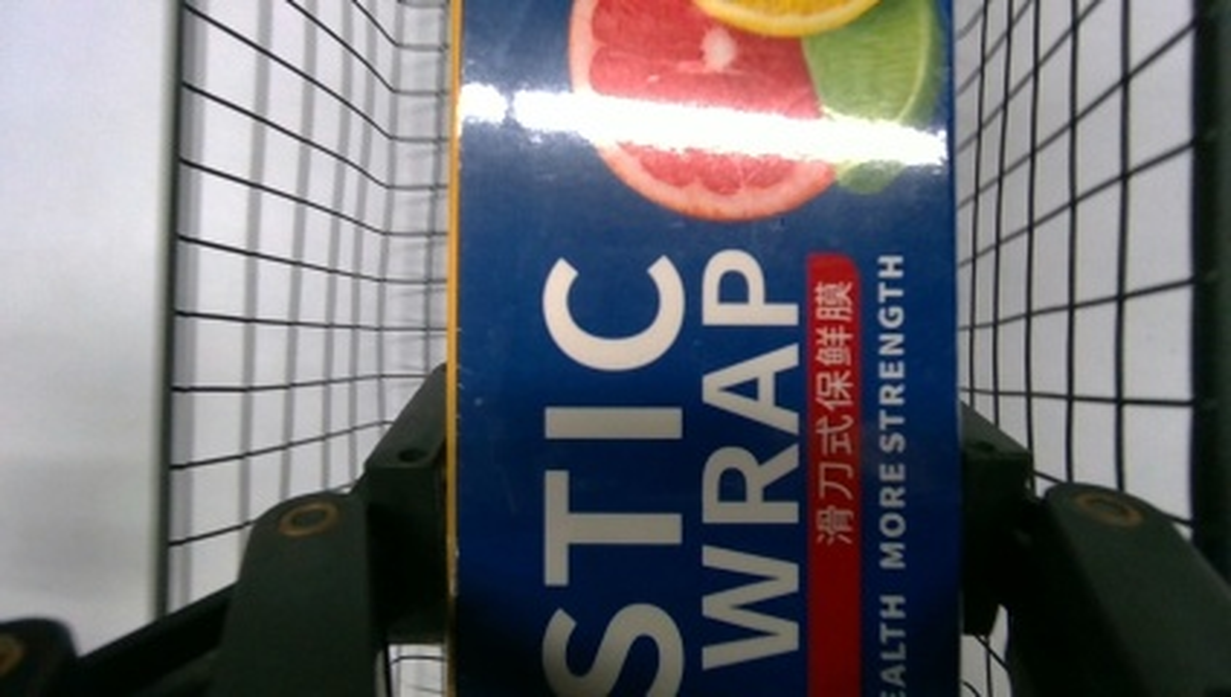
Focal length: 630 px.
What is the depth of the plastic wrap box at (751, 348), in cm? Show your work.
Actual size: about 4.5 cm
Endpoints: (451, 348), (953, 348)
Size in the image = 953 - 451 = 502 px
Distance from the camera = focal length * actual size / size in the image = 630 * 4.5 / 502 = 5.6 cm
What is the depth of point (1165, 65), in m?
0.134
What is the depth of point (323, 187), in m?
0.189
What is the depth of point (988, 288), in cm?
14.2
